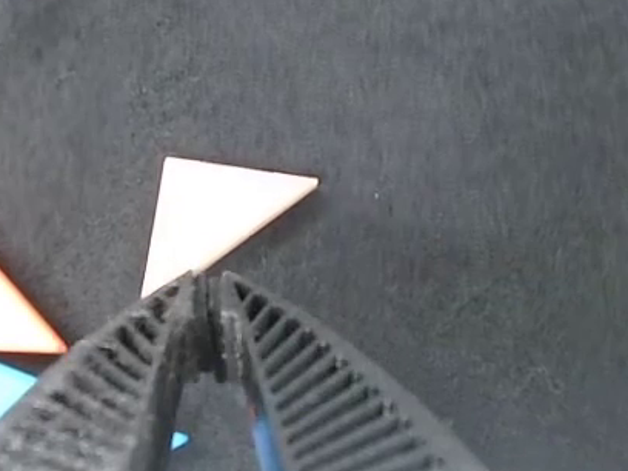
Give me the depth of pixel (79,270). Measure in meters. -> 0.156 meters
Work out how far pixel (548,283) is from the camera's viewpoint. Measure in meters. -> 0.165 meters
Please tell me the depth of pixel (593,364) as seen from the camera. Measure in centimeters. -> 16.3 centimeters
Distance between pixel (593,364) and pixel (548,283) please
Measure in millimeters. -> 20 millimeters
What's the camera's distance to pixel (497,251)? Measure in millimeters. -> 166 millimeters
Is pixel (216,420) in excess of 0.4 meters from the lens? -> no
